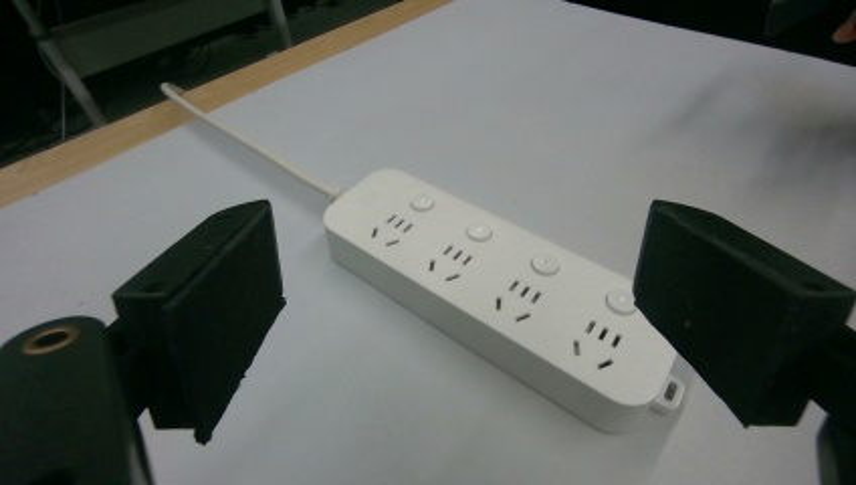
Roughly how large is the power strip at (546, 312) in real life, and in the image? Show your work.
Real size ~ 21.4 cm
Edges: (352, 188), (681, 398)
Apparent size = sqrt((681 - 352)**2 + (398 - 188)**2) = 390 px
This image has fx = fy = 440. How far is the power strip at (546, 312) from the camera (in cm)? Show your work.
Distance = focal length * real size / apparent size = 440 * 21.4 / 390 = 24.1 cm
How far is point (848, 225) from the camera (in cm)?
28.6
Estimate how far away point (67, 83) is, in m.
1.333
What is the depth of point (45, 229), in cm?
31.5
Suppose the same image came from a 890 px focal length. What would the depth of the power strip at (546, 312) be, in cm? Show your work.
Distance = focal length * real size / apparent size = 890 * 21.4 / 390 = 48.8 cm
